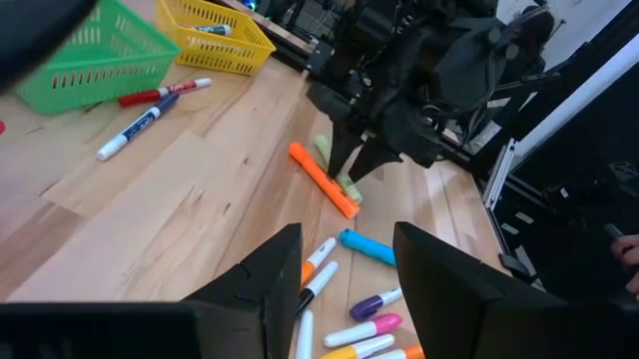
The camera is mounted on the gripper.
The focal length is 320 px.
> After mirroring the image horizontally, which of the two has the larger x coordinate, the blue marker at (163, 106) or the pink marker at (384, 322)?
The blue marker
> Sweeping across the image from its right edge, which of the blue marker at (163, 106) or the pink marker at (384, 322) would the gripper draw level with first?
The pink marker
